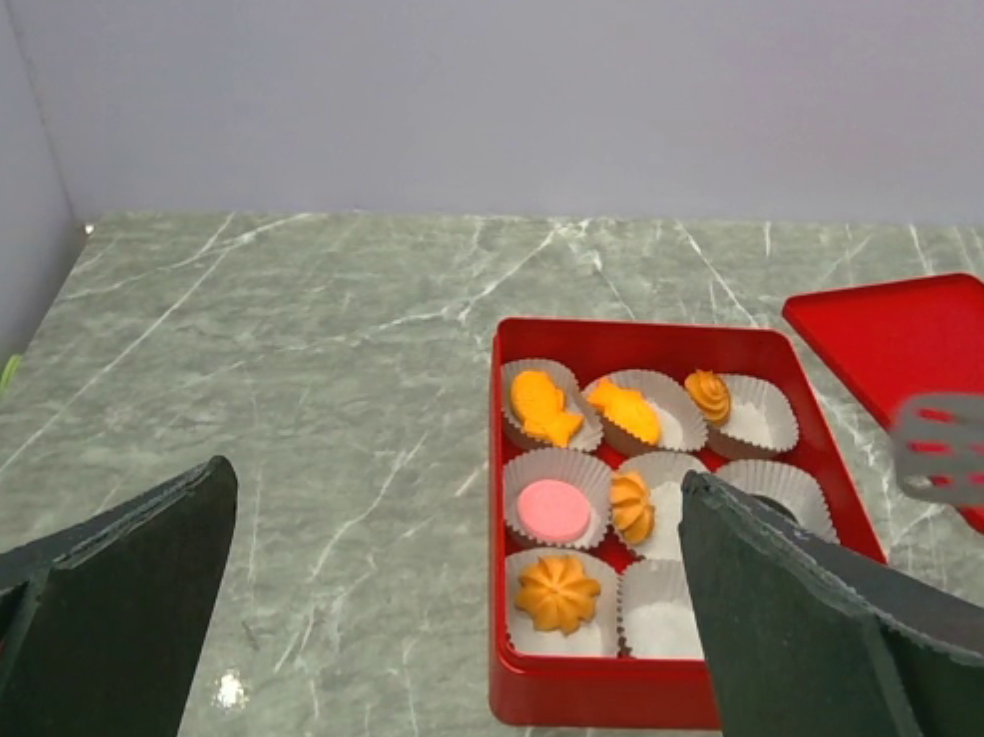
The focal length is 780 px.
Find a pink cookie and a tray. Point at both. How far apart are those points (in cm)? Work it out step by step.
Pink cookie: pixel (553, 508), depth ~ 47.5 cm
Tray: pixel (899, 338), depth ~ 63.0 cm
Difference across the image ~ 31.5 cm
Depth difference = 63.0 - 47.5 = 15.5 cm
Straight-line distance = sqrt(difference across the image**2 + depth difference**2) = sqrt(31.5**2 + 15.5**2) = 35.1 cm
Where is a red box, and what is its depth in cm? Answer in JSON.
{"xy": [549, 692], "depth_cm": 36.0}
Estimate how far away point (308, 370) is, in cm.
56.5
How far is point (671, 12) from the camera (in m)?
0.63
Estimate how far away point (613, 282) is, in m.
0.67
